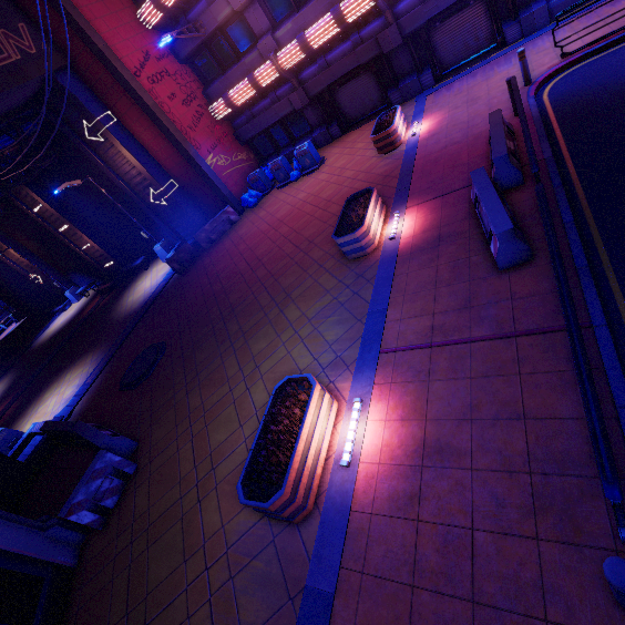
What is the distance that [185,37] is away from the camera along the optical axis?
1544 cm

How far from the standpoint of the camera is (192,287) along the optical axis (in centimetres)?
1597

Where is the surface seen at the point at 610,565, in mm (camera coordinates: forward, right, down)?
(2793, 2346, 1986)

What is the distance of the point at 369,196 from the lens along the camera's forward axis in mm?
10118

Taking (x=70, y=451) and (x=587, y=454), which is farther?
(x=70, y=451)

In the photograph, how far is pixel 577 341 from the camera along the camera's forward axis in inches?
148

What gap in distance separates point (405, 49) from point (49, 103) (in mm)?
16327

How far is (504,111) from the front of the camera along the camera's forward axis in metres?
10.4

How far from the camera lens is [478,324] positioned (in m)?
6.18

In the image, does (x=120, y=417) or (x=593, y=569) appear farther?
(x=120, y=417)

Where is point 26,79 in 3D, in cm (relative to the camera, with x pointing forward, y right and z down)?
(1378, -1107, -906)

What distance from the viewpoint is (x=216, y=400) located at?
926cm

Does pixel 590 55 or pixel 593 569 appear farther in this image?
pixel 590 55

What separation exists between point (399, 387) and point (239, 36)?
18.6m

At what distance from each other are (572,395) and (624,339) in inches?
47.2

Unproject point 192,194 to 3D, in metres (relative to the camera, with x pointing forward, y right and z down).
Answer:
(19.26, -6.50, -6.45)

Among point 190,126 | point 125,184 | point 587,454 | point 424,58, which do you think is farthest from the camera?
point 125,184

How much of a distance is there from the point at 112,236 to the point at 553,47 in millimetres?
25158

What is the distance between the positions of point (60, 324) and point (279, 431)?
28.0 m

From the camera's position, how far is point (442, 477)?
496cm

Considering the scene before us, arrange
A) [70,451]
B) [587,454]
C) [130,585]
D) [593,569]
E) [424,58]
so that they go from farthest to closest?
[424,58] → [70,451] → [130,585] → [587,454] → [593,569]

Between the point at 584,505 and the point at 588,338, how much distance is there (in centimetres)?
226

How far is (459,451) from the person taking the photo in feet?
16.5
